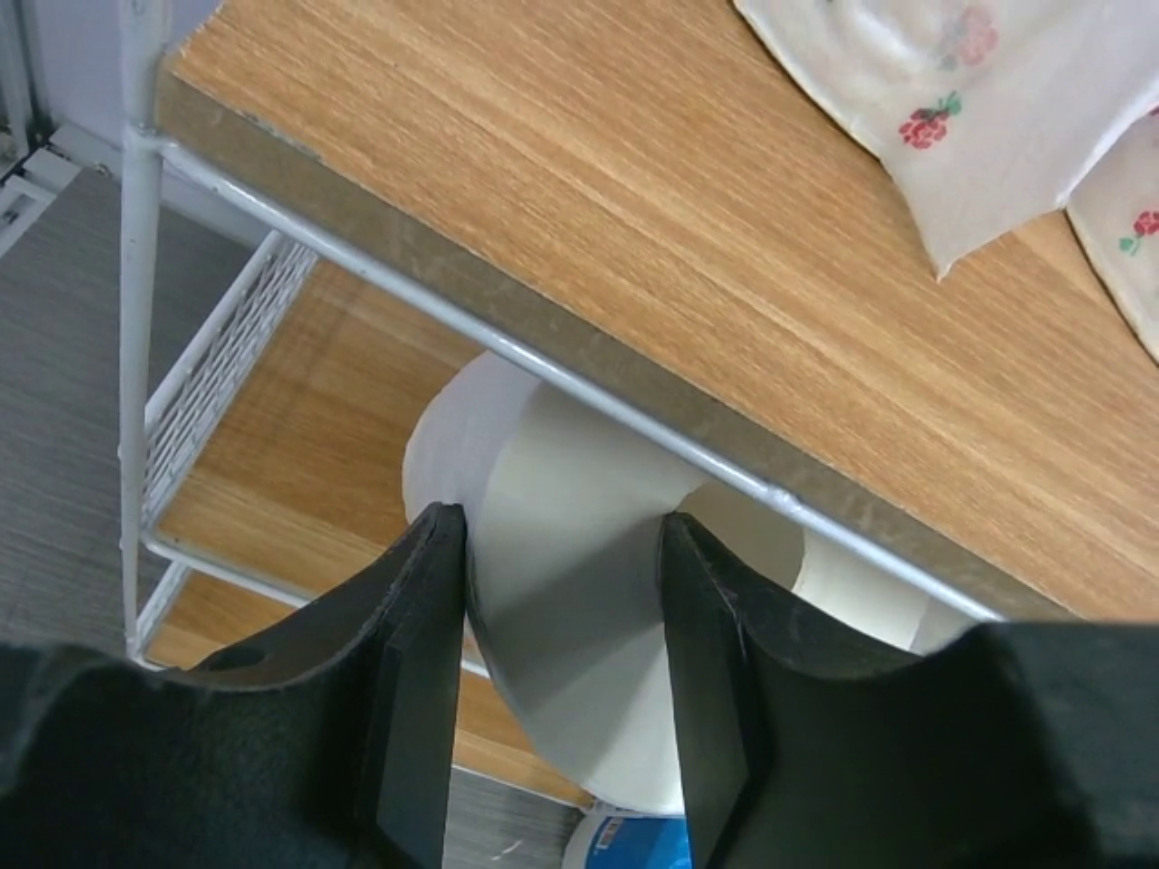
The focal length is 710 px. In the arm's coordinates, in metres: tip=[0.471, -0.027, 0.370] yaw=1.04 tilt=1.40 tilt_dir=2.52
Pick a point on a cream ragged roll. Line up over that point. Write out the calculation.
Cream ragged roll: at (565, 493)
Spot straight below the gripper: (565, 525)
Error right in the image ≈ -0.009 m
Error up in the image ≈ -0.001 m
Image right, in the arm's axes = (cos(yaw), sin(yaw)) = (cos(1.04), sin(1.04)) = (0.506, 0.862)
Image up, in the arm's axes = (-sin(yaw), cos(yaw)) = (-0.862, 0.506)
Move = error right × image right + error up × image up = -0.009 × (0.506, 0.862) + (-0.001) × (-0.862, 0.506) = (-0.004, -0.008) m
Target = tip + move = (0.471, -0.027) + (-0.004, -0.008) = (0.467, -0.035) m
Length of the move = √((-0.004)² + (-0.008)²) = 0.009 m
Lined up before the move (within 0.02 m)? 0.009 < 0.02, so yes
